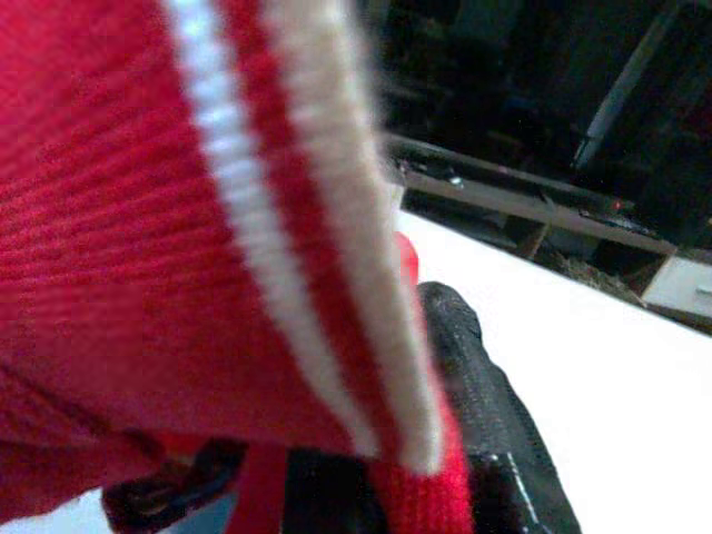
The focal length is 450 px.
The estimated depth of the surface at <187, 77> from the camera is 6.2 cm.
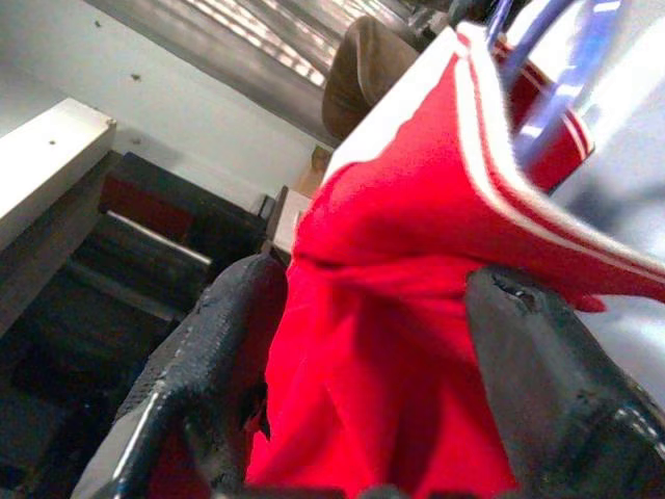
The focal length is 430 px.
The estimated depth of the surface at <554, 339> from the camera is 6.6 cm.
